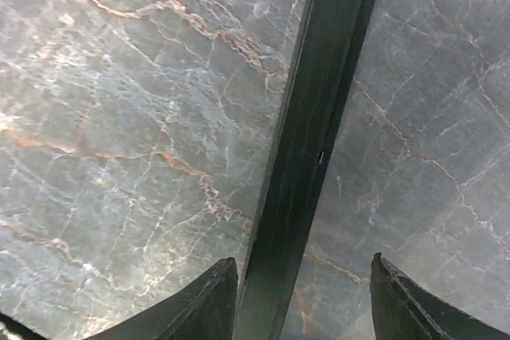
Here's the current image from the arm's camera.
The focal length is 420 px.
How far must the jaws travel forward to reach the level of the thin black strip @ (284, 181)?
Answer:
2.9 centimetres ahead.
